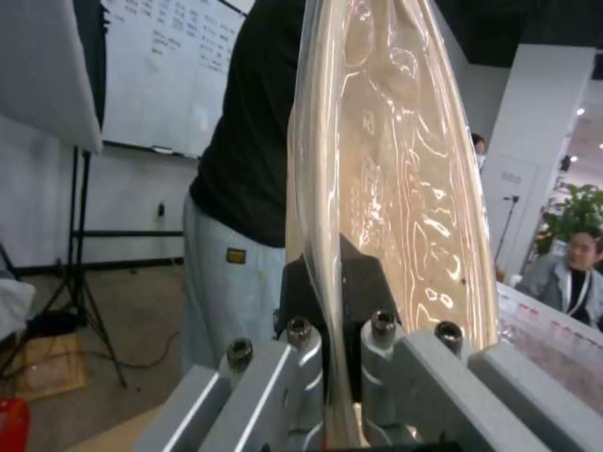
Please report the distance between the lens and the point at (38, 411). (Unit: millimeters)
around 1215 mm

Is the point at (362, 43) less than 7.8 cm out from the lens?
no

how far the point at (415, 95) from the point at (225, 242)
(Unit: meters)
around 0.688 m

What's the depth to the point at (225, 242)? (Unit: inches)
around 31.7 in

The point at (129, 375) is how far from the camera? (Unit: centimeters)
around 150.1 cm

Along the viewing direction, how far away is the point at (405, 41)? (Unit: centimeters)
around 17.2 cm

